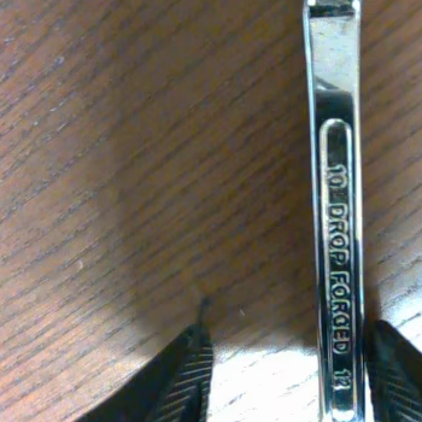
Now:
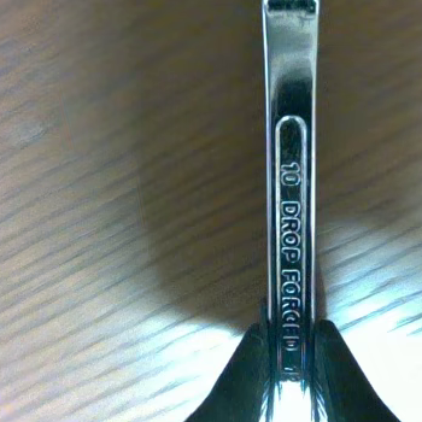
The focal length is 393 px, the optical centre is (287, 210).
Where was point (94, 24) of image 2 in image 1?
[34, 123]
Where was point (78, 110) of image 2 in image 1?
[29, 199]
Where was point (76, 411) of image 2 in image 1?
out of view
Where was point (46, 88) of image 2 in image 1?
out of view
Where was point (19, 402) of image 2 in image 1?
out of view
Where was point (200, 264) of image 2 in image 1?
[158, 331]
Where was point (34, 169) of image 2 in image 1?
out of view
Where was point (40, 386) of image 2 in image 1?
out of view
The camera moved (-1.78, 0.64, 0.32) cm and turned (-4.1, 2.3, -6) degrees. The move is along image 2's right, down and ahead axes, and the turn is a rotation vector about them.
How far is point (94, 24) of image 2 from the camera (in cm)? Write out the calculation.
Same point in image 1: (34, 123)
Lens distortion: small
Corrected for the turn = (34, 123) rotated by (4.1, -2.3, 6) degrees = (18, 62)
Parallax in x = 18 - 94 = -76 px
Pixels from centre = 18 - 287 = -269 px
Depth = (focal length × move right - pixels from centre × move ahead) / parallax = (393 × (-1.78) - (-269) × 0.32) / (-76) = (-699.54 - (-86.08)) / (-76) = -613.46 / (-76) = 8.1 cm
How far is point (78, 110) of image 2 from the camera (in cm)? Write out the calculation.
Same point in image 1: (29, 199)
Lens distortion: small
Corrected for the turn = (29, 199) rotated by (4.1, -2.3, 6) degrees = (8, 141)
Parallax in x = 8 - 78 = -70 px
Pixels from centre = 8 - 287 = -279 px
Depth = (focal length × move right - pixels from centre × move ahead) / parallax = (393 × (-1.78) - (-279) × 0.32) / (-70) = (-699.54 - (-89.28)) / (-70) = -610.26 / (-70) = 8.7 cm
